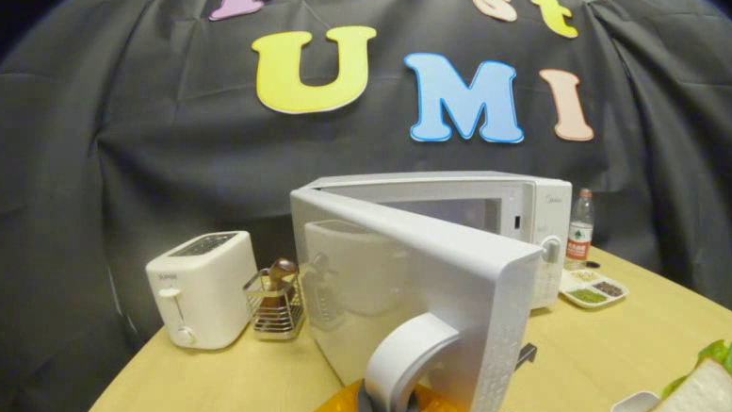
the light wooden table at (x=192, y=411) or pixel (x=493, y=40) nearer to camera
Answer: light wooden table at (x=192, y=411)
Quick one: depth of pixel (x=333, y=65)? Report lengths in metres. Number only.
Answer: 0.733
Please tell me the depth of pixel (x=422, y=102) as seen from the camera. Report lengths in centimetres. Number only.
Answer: 77.7
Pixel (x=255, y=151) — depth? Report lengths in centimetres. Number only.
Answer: 70.8
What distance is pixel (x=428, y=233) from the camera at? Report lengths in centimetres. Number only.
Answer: 13.5
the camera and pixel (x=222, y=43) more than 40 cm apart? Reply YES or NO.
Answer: YES
